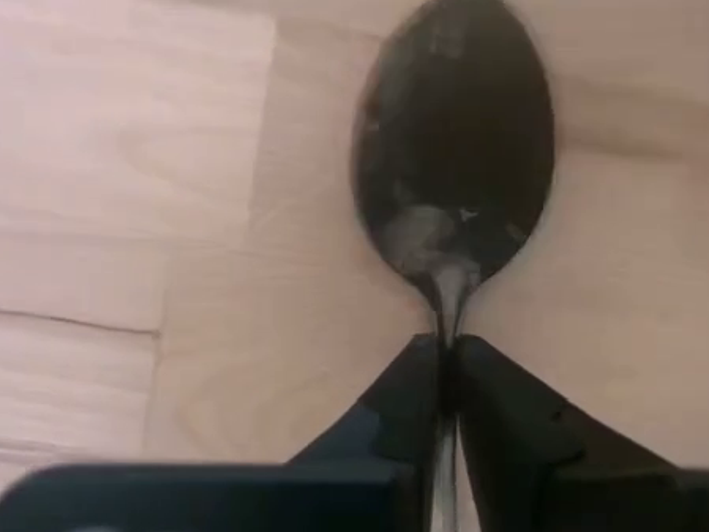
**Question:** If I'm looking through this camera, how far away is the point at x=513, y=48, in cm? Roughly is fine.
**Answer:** 10 cm.

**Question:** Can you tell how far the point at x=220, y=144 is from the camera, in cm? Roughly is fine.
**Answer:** 10 cm.

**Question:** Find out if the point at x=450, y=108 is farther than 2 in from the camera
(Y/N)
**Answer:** Y.

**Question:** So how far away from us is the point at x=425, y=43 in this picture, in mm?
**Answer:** 98 mm.

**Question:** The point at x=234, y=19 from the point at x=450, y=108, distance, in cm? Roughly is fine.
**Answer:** 5 cm.

